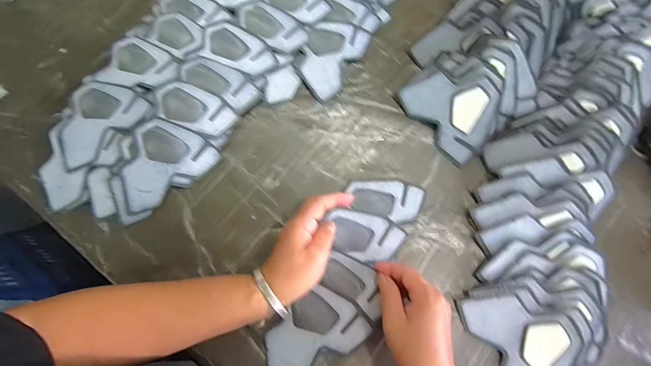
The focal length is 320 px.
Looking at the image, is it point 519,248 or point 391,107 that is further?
point 391,107

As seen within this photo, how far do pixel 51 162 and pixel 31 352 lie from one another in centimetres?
25.0

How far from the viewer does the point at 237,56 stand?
1.455 ft

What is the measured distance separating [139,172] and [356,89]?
0.306 meters

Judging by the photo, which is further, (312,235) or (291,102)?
(291,102)

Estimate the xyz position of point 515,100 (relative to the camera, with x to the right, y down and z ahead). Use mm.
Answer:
(239, -103, 404)

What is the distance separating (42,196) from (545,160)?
0.616 metres

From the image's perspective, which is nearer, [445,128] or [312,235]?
[312,235]

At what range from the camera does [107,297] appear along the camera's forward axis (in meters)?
0.289

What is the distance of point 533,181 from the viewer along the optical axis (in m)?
0.387

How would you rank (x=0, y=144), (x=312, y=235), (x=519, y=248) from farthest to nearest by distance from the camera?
(x=0, y=144), (x=519, y=248), (x=312, y=235)

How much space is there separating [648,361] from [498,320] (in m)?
0.174

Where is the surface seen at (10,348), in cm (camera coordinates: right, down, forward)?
(-23.3, 12.2, 23.7)

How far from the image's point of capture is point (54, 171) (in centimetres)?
39.8

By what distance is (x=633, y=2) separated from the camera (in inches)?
15.99

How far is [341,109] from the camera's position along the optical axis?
447 millimetres

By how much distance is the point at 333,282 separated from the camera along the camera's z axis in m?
0.374

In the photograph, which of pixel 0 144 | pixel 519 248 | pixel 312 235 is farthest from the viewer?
pixel 0 144

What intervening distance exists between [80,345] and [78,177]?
8.96 inches

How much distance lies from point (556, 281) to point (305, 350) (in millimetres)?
294

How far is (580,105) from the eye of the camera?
0.388 meters

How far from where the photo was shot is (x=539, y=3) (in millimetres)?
393

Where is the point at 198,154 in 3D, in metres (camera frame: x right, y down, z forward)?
(-0.164, -0.037, 0.413)
